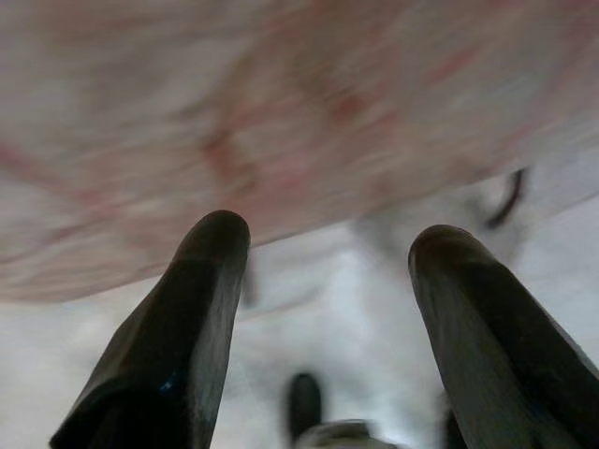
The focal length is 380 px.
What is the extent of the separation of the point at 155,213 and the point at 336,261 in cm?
48.2

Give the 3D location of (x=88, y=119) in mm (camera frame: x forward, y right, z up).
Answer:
(129, -74, 36)

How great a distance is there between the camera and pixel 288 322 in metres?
0.647

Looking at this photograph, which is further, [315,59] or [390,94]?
[390,94]

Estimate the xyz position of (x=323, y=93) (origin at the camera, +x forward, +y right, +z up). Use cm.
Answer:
(15.6, 0.8, 5.4)

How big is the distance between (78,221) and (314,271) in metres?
0.494

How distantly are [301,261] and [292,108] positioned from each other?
52.5 cm

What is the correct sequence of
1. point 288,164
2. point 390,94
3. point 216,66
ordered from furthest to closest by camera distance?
point 288,164 → point 390,94 → point 216,66

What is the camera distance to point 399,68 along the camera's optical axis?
0.156m

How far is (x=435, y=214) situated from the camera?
0.747 metres

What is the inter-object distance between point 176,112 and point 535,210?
0.852 meters

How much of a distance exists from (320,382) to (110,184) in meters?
0.549

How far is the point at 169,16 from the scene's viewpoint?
10.1 cm

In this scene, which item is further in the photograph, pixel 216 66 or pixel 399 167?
pixel 399 167

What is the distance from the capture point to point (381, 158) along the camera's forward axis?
252 mm

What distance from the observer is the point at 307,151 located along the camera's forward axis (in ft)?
0.679

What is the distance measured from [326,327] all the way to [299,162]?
48.5 cm

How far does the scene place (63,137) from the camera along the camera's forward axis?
0.444ft

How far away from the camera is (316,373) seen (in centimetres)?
63.5

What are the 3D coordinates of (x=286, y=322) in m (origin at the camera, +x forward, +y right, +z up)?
(0.647, -0.029, -0.167)

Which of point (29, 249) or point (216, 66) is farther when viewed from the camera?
point (29, 249)

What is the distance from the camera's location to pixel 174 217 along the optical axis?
0.242 m

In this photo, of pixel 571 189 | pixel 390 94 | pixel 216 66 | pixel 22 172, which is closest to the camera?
pixel 216 66
